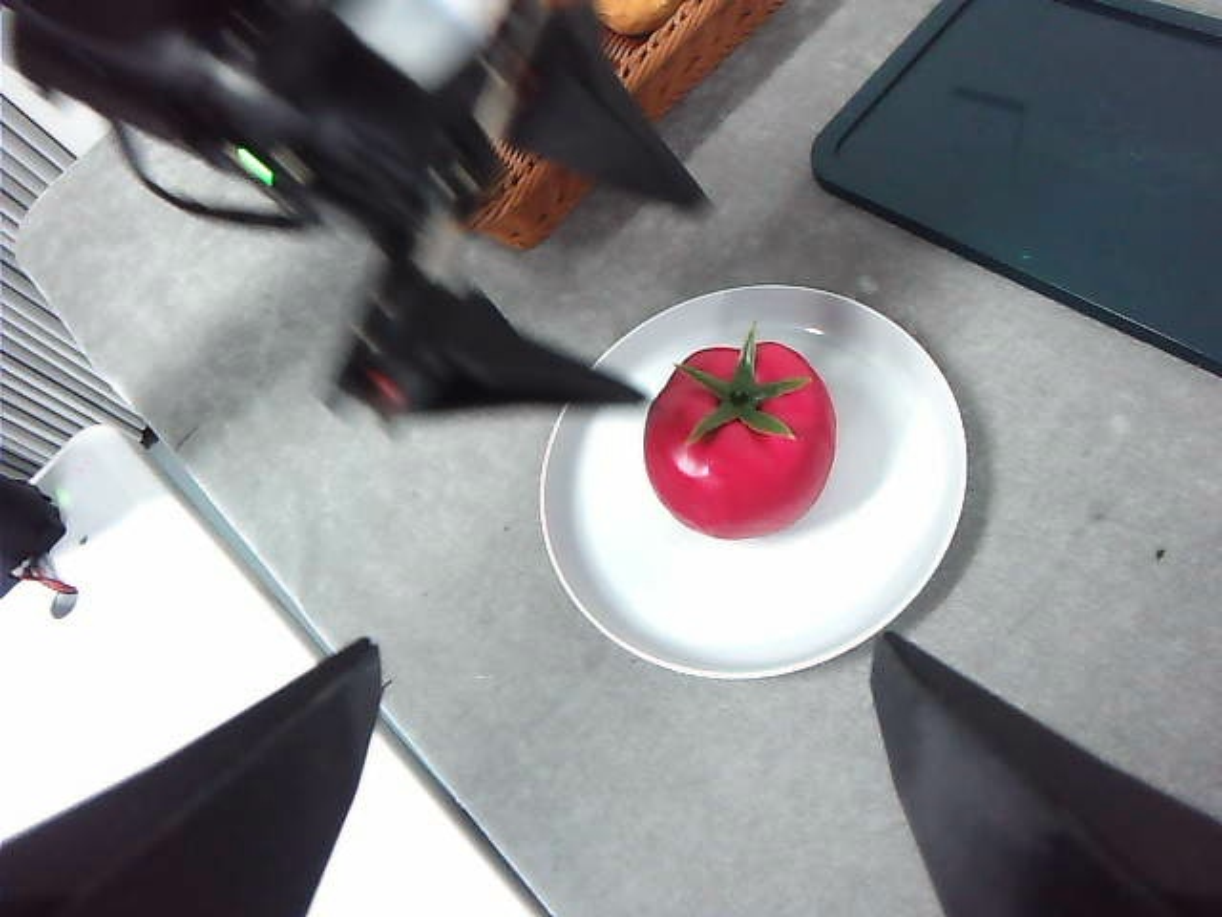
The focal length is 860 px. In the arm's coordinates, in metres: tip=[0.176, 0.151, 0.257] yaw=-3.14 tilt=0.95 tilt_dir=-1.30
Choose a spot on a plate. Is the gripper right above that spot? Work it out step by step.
Plate: pixel (841, 595)
Where the gripper would land: (848, 848)
Offset right in the image ≈ 0.009 m
Offset up in the image ≈ 0.092 m
Image right, in the arm's axes = (cos(yaw), sin(yaw)) = (cos(-3.14), sin(-3.14)) = (-1.000, -0.002)
Image up, in the arm's axes = (-sin(yaw), cos(yaw)) = (0.002, -1.000)
Move = offset right × image right + offset up × image up = 0.009 × (-1.000, -0.002) + 0.092 × (0.002, -1.000) = (-0.009, -0.092) m
Target = tip + move = (0.176, 0.151) + (-0.009, -0.092) = (0.167, 0.059) m
Distance to move = √((-0.009)² + (-0.092)²) = 0.092 m
Lined up (within 0.02 m)? 0.092 ≥ 0.02, so no
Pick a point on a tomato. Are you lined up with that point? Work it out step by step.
Tomato: pixel (739, 438)
Where the gripper would land: (848, 848)
Offset right in the image ≈ -0.015 m
Offset up in the image ≈ 0.134 m
Image right, in the arm's axes = (cos(yaw), sin(yaw)) = (cos(-3.14), sin(-3.14)) = (-1.000, -0.002)
Image up, in the arm's axes = (-sin(yaw), cos(yaw)) = (0.002, -1.000)
Move = offset right × image right + offset up × image up = -0.015 × (-1.000, -0.002) + 0.134 × (0.002, -1.000) = (0.015, -0.134) m
Target = tip + move = (0.176, 0.151) + (0.015, -0.134) = (0.191, 0.017) m
Distance to move = √(0.015² + (-0.134)²) = 0.135 m
Lined up (within 0.02 m)? 0.135 ≥ 0.02, so no
